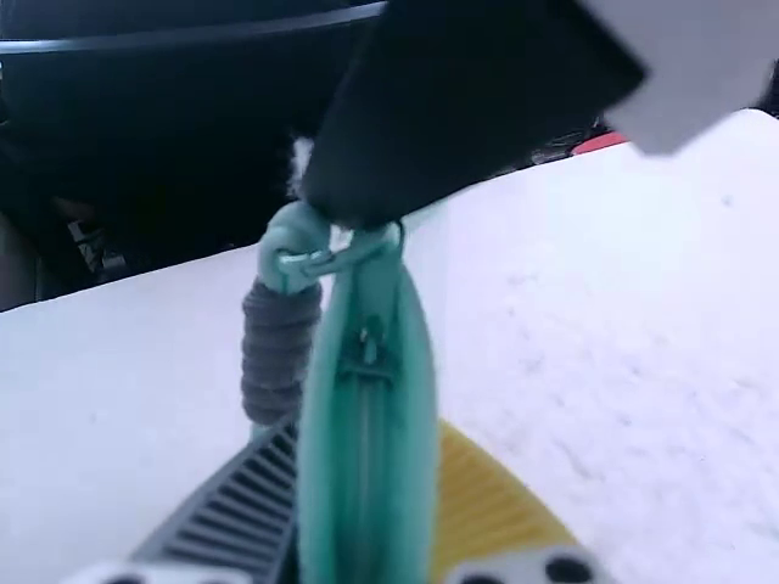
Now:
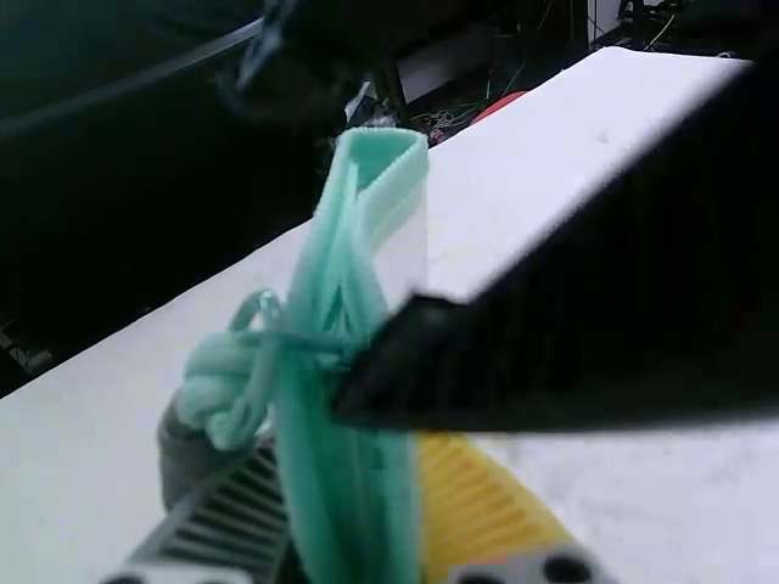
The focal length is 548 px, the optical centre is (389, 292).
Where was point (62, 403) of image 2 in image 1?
[134, 311]
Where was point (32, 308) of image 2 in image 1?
[121, 214]
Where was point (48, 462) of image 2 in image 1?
[108, 363]
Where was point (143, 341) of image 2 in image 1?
[220, 275]
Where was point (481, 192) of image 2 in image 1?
[584, 223]
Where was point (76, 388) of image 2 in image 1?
[149, 301]
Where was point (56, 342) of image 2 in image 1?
[133, 252]
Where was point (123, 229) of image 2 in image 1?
[225, 164]
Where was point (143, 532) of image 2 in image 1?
[181, 455]
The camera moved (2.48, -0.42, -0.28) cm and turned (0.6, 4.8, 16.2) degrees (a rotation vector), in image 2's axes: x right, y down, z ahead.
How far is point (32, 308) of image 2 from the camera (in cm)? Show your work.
In image 1: (121, 214)
Lens distortion: small
Corrected for the turn = (121, 214) rotated by (-0.6, -4.8, -16.2) degrees = (51, 304)
Disparity in x = 51 - 32 = 19 px
Pixels from centre = 51 - 389 = -338 px
Depth = (focal length * move right - pixels from centre * move ahead) / disparity = (548 * 2.48 - (-338) * (-0.28)) / 19 = (1359.04 - 94.64) / 19 = 1264.4 / 19 = 66.5 cm
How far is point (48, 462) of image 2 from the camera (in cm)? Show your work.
In image 1: (108, 363)
Lens distortion: small
Corrected for the turn = (108, 363) rotated by (-0.6, -4.8, -16.2) degrees = (81, 458)
Disparity in x = 81 - 48 = 33 px
Pixels from centre = 81 - 389 = -308 px
Depth = (focal length * move right - pixels from centre * move ahead) / disparity = (548 * 2.48 - (-308) * (-0.28)) / 33 = (1359.04 - 86.24) / 33 = 1272.8 / 33 = 38.6 cm
